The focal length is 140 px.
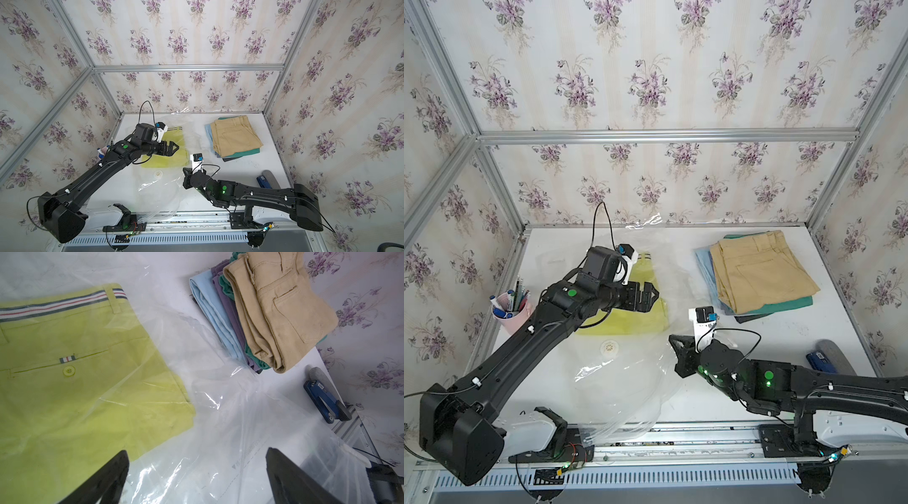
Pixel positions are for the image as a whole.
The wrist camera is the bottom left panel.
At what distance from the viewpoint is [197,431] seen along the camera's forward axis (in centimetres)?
31.0

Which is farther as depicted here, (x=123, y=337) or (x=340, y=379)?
(x=340, y=379)

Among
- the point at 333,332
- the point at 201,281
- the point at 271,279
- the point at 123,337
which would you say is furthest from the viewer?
the point at 333,332

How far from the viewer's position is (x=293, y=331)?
1.003 ft

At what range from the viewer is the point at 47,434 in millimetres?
200

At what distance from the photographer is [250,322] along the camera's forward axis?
11.99 inches

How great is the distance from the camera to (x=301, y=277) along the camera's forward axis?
0.368 metres

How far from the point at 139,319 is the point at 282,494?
0.351 meters

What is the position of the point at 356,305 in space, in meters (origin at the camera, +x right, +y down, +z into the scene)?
(0.544, -0.230, 0.491)

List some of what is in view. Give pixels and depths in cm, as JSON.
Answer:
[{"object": "yellow trousers", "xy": [87, 387], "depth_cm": 22.4}]

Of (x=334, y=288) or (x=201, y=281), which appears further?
(x=334, y=288)

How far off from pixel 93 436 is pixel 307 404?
577 mm

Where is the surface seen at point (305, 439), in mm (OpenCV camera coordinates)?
(319, 181, 428)

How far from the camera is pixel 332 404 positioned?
1.477 feet

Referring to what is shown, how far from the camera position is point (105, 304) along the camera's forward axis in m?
0.245

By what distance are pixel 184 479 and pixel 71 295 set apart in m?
0.364

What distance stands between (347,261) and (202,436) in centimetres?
71.3

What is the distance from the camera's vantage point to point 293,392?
0.457m
